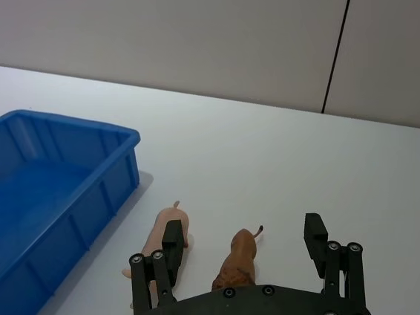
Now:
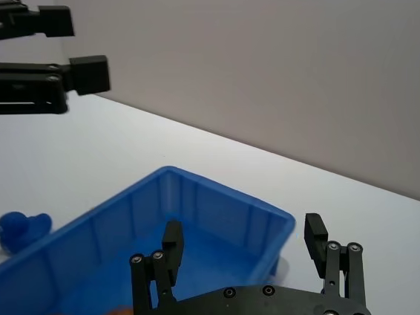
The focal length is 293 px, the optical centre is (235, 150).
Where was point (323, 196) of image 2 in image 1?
[196, 118]
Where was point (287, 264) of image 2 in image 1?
[152, 177]
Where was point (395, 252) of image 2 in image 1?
[252, 150]
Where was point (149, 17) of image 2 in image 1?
out of view
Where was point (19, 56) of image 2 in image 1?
out of view
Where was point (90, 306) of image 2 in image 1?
out of view
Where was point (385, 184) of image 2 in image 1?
[254, 99]
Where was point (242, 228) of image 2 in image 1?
[100, 153]
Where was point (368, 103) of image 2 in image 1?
[221, 24]
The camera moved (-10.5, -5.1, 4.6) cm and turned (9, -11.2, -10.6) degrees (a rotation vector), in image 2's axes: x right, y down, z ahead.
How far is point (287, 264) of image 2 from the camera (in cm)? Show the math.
In image 1: (152, 177)
Lens distortion: small
With the camera's turn undone = (152, 177) rotated by (-9, 11.2, 10.6) degrees = (202, 212)
Parallax in x = 202 - 287 = -85 px
Pixels from centre = 202 - 235 = -33 px
Depth = (focal length · move right - pixels from centre · move ahead) / parallax = (293 · (-10.5) - (-33) · 4.6) / (-85) = (-3076.5 - (-151.8)) / (-85) = -2924.7 / (-85) = 34.4 cm
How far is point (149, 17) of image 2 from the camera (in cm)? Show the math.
In image 1: out of view, so can't triangulate
Depth by eye ≈ 60.7 cm
